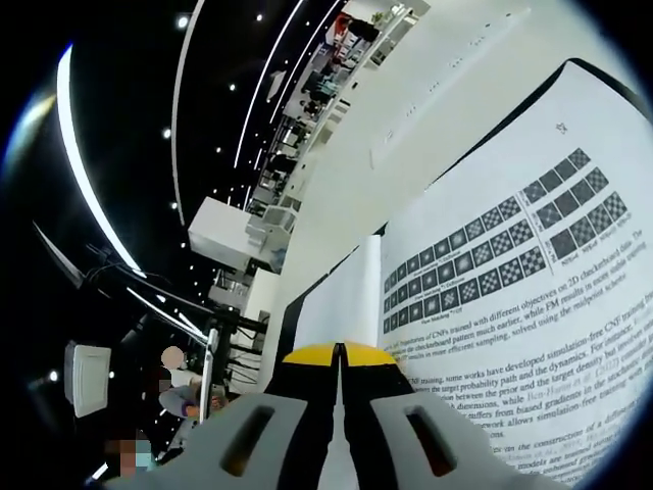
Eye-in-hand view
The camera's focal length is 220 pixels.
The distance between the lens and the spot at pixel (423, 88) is 19 cm.
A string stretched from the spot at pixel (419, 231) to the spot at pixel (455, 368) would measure 7 cm.
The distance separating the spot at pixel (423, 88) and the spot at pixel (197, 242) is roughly 500 cm.
